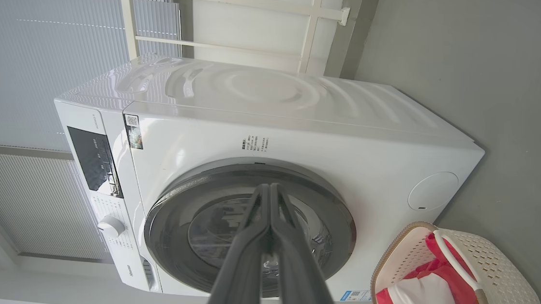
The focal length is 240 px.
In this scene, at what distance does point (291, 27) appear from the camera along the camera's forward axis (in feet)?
3.940

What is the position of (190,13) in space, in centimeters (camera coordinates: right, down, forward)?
(-37.6, -65.3, 115.5)

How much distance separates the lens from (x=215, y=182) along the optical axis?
0.410m

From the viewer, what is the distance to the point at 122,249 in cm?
53.4

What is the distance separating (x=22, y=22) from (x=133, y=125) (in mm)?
1399

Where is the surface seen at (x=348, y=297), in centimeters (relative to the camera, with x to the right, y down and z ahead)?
(21.5, 40.2, 62.5)

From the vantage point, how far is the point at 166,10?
1.137 meters

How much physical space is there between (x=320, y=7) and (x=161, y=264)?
119.2 cm

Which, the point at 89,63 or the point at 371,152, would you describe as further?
the point at 89,63

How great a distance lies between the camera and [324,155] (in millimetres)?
430

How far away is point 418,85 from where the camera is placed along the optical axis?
0.718 meters

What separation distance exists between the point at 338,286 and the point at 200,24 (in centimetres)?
123.8

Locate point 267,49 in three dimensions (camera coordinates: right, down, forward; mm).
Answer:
(-18, -512, 1238)

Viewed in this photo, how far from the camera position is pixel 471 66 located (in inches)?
21.56

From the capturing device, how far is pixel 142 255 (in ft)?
1.750

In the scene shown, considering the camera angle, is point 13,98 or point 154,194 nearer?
point 154,194

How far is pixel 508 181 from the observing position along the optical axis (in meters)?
0.430

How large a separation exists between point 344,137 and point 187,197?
30.1 cm

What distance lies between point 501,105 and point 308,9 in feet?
2.950

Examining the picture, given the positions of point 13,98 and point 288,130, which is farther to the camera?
point 13,98

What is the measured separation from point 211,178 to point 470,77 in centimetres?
60.9
